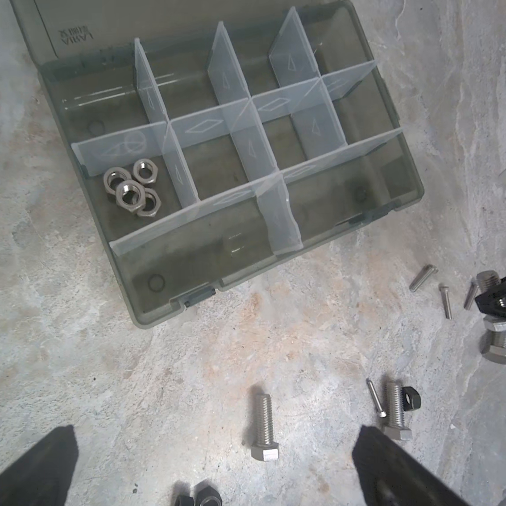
which direction should the gripper slide sideways so it gets closer to the thin pin-like screw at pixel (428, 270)?
right
Express, in the camera's frame, the shift needed to bring the thin pin-like screw at pixel (428, 270) to the location of the black nut at pixel (208, 500): left/right, up/down, forward/back. [cm]
left: 25.2 centimeters; down: 18.9 centimeters; back: 8.2 centimeters
Find the silver nut at pixel (130, 190) in the image. Is the black nut at pixel (208, 500) to the right or left of it?
right
